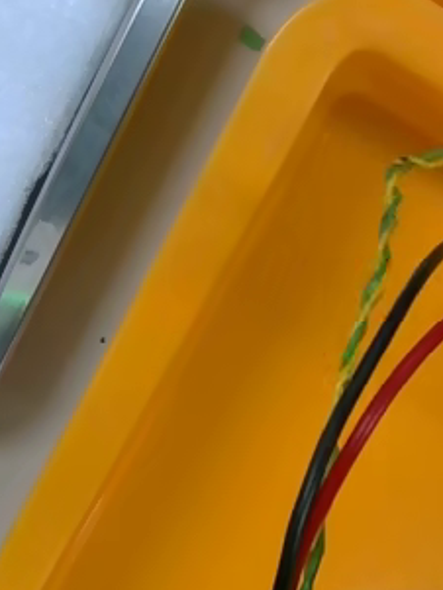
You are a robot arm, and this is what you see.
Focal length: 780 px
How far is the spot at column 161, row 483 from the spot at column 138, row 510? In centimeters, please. approx. 1.4 cm
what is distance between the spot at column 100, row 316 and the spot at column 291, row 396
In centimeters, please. approx. 7.2 cm
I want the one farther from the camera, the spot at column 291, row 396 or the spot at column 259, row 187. the spot at column 291, row 396
